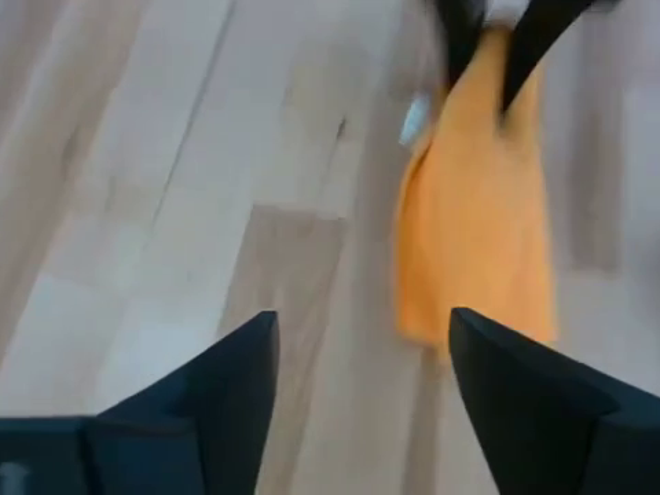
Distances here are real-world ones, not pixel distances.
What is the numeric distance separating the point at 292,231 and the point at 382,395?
8.7cm

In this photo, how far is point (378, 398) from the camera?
0.20 m

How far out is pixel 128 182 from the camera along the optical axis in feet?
0.74

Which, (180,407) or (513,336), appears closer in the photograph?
(180,407)

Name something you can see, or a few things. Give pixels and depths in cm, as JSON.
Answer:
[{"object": "towel", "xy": [475, 234], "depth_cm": 20.2}]

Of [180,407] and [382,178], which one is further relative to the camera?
[382,178]

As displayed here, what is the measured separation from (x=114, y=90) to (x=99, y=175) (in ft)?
0.17

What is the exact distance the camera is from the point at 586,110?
0.25 metres

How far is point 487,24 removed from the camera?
0.21m

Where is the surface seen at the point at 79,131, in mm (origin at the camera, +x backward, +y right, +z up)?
(-235, -135, 62)

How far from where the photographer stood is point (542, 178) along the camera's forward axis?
229mm

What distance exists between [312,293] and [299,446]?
0.219 feet

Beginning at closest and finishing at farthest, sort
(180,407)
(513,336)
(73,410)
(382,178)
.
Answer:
(180,407) → (513,336) → (73,410) → (382,178)

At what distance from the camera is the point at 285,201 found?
0.738ft

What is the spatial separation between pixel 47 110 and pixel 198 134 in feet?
0.28

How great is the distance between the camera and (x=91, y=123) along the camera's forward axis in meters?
0.24

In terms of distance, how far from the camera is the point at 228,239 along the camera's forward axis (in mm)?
217

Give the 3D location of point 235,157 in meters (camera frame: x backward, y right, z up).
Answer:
(-0.232, -0.049, 0.047)
